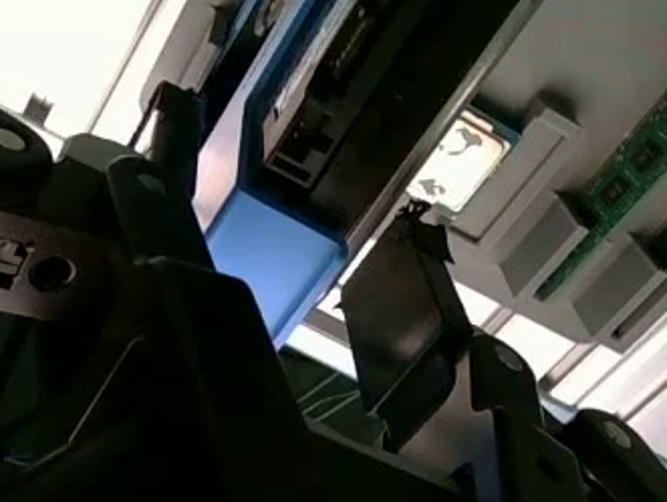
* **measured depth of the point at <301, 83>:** 5.0 inches.
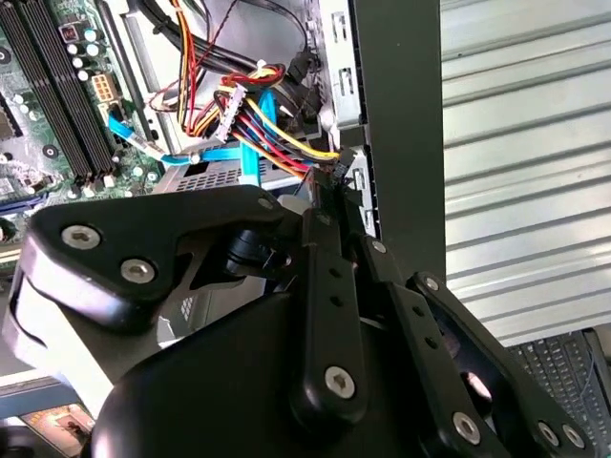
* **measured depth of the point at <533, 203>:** 16.1 inches.
